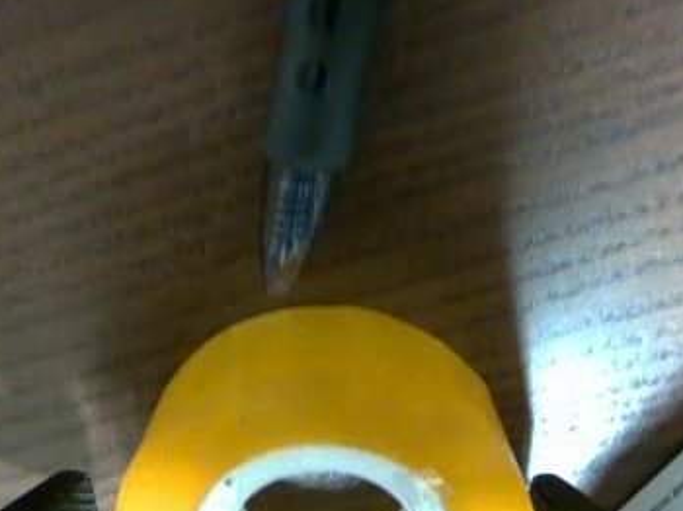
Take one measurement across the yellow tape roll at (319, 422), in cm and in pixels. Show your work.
True size ≈ 4.8 cm
Edges: (127, 470), (520, 470)
Size in the image = 520 - 127 = 393 px
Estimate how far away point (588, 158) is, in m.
0.08
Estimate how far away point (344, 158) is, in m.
0.07
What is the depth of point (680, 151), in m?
0.08
